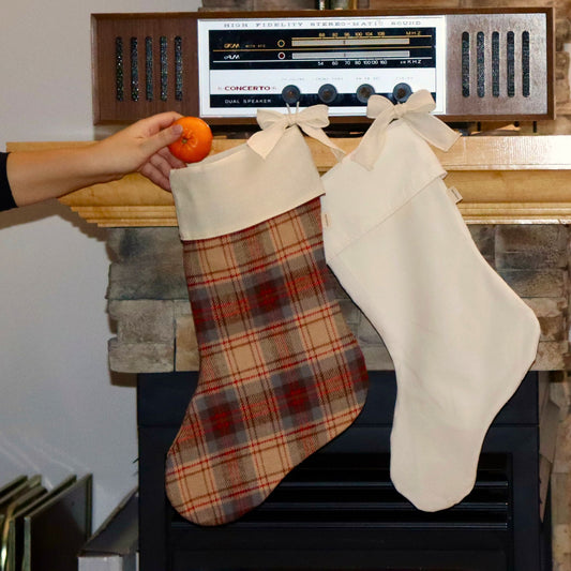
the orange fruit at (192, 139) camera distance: 166.3cm
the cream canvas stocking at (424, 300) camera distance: 174.9cm
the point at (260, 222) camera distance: 172.8cm
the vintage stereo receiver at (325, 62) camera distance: 170.9cm
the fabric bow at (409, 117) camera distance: 170.4cm
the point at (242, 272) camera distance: 173.6cm
